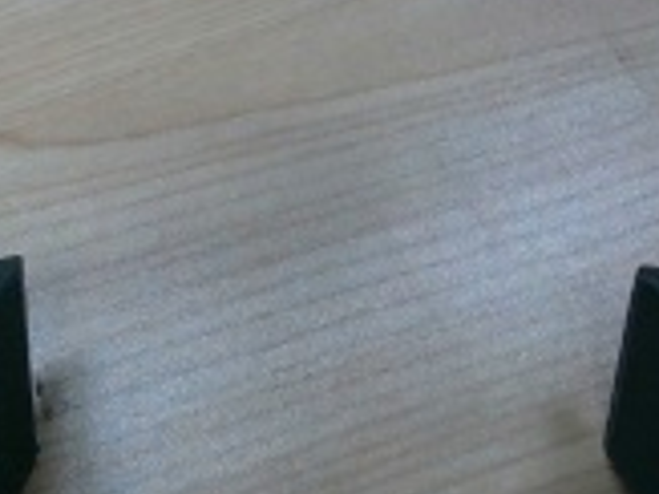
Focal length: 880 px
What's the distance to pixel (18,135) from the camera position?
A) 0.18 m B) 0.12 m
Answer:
B
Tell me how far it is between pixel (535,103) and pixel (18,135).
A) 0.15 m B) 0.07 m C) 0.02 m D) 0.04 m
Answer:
B
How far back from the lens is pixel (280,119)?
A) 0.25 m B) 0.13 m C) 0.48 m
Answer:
B
